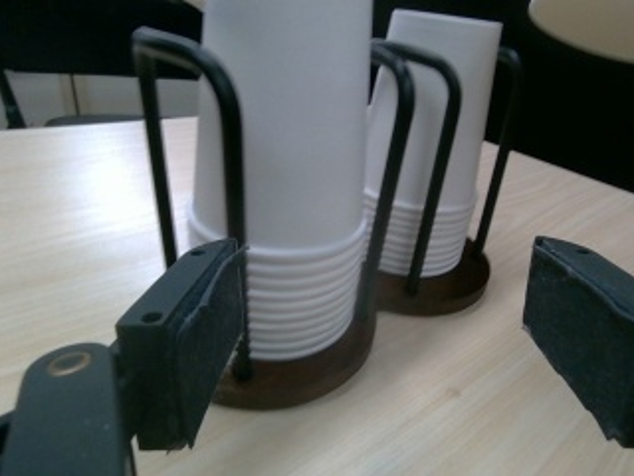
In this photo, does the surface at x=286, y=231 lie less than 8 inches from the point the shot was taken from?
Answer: Yes.
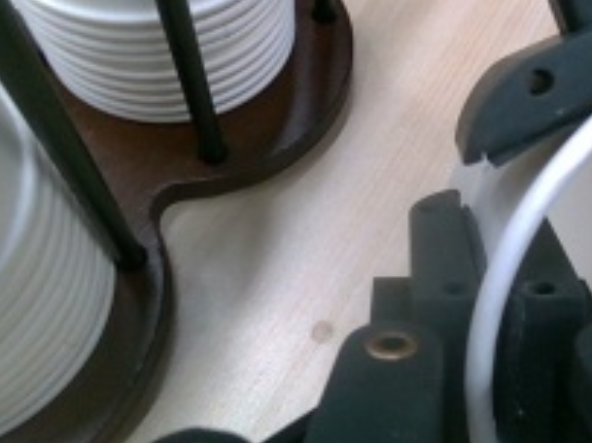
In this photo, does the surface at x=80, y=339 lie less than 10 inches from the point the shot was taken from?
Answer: Yes.
